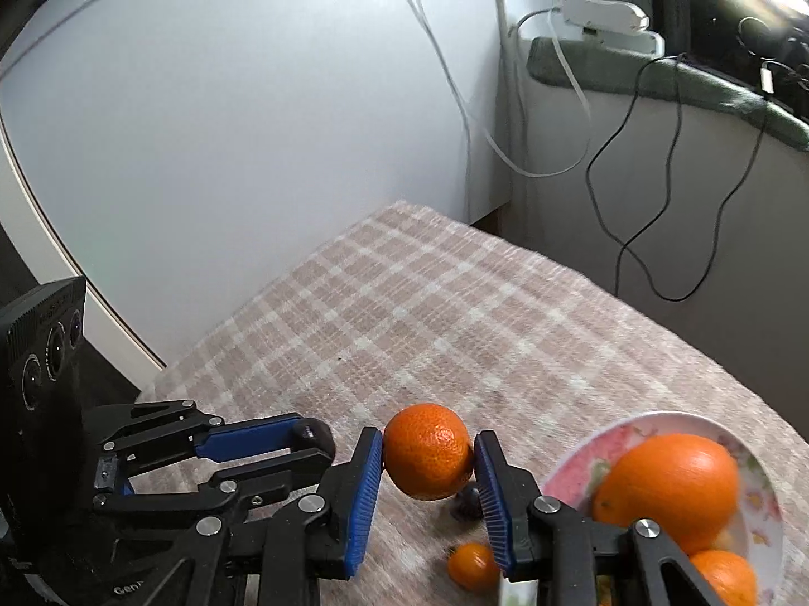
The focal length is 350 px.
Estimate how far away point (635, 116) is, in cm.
30.2
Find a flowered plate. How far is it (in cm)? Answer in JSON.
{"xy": [572, 491], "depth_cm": 15.4}
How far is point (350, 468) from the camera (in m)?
0.095
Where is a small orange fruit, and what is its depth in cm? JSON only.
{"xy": [427, 444], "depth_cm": 11.8}
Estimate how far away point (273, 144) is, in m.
0.278
